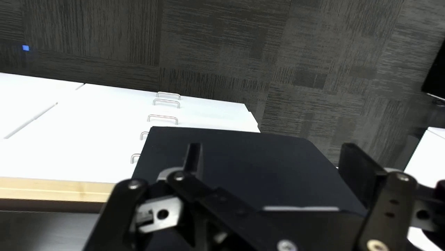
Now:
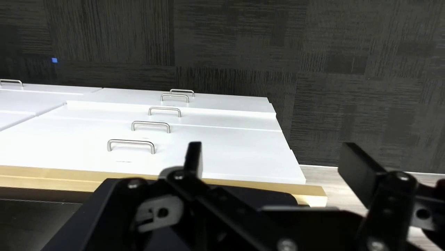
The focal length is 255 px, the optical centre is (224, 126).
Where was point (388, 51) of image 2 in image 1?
[343, 72]
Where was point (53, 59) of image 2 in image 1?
[23, 46]
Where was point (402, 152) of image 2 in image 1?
hidden
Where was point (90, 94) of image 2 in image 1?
[77, 93]
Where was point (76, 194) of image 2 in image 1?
hidden
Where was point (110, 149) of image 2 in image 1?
[132, 162]
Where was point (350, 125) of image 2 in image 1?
[307, 129]
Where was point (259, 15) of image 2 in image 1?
[242, 28]
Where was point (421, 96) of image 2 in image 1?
[363, 110]
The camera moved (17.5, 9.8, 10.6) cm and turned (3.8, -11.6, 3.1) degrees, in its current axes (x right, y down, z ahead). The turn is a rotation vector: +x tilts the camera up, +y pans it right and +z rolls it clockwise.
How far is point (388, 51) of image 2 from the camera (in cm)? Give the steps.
In image 1: (343, 72)
Lens distortion: small
Without the rotation = (343, 72) rotated by (-3.8, 11.6, -3.1) degrees = (408, 75)
Parallax in y = 75 − 51 = 24 px
Pixels from centre = 75 − 126 = -51 px
Depth = (focal length × move down − pixels from centre × move ahead) ÷ parallax = (255 × 9.8 − (-51) × 10.6) ÷ 24 = (2499 − (-540.6)) ÷ 24 = 3039.6 ÷ 24 = 126.6 cm
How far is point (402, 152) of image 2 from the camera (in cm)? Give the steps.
In image 1: hidden, so can't triangulate
Depth ≈ 147.3 cm
